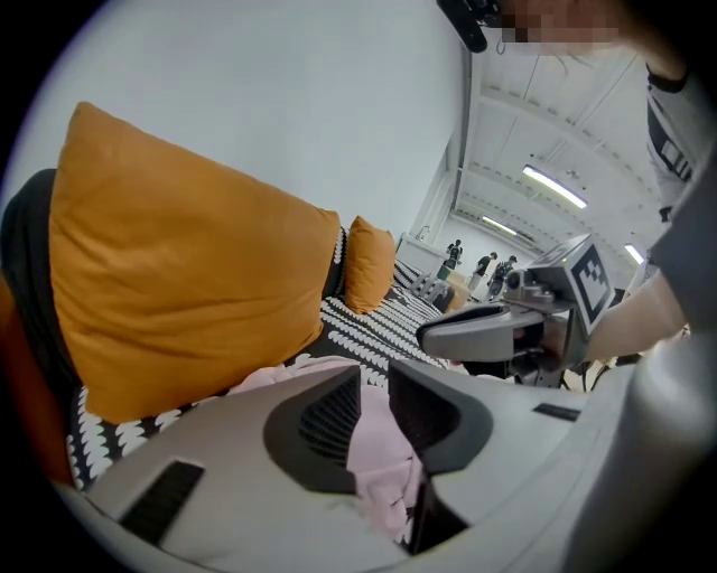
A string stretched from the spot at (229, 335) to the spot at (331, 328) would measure 25.8 centimeters.
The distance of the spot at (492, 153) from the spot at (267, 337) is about 357.9 centimeters.
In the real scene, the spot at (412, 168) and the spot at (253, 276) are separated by 137.0 centimeters, point to point.
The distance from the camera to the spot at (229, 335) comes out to 20.0 centimeters.
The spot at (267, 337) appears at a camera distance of 25.8 centimeters.
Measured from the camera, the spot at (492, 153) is 190.0 centimeters away.
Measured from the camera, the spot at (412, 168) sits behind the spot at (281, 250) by 84.8 centimeters.
